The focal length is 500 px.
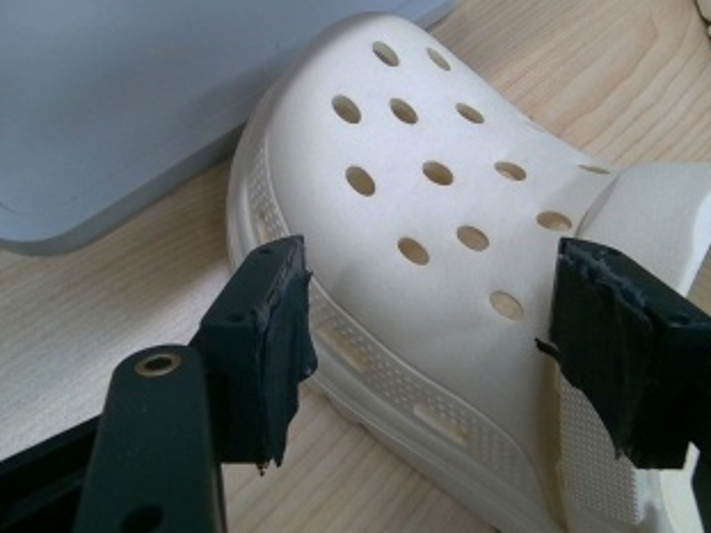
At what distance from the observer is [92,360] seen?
164 mm

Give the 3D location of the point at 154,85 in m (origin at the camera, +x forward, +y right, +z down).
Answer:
(0.195, -0.077, -0.070)

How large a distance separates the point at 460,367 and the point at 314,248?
0.051 meters

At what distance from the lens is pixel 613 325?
77mm

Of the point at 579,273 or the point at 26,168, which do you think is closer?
the point at 579,273

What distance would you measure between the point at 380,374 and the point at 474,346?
1.17 inches

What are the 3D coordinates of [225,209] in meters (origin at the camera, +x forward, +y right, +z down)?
(0.192, -0.049, -0.022)

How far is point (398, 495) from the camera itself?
0.168 metres

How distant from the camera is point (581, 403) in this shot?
0.309ft

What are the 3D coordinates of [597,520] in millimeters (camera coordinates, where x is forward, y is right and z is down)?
(115, 58, 61)

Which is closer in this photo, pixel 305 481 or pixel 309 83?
pixel 309 83

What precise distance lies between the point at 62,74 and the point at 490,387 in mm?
187

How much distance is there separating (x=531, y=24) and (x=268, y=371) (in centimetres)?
26.8

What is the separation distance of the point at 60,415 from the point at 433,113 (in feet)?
0.479

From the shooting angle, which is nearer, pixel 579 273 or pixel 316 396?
pixel 579 273

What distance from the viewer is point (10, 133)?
17.6cm

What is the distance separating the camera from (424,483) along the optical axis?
0.172 metres

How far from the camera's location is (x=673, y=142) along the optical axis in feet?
0.855

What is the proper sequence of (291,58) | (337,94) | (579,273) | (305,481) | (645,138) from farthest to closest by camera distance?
(645,138) → (291,58) → (305,481) → (337,94) → (579,273)

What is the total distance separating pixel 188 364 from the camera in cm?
7.0

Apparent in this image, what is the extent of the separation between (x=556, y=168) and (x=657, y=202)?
33mm

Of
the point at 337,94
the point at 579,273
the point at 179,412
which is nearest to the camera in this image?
the point at 179,412

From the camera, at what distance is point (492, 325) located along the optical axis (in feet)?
0.405
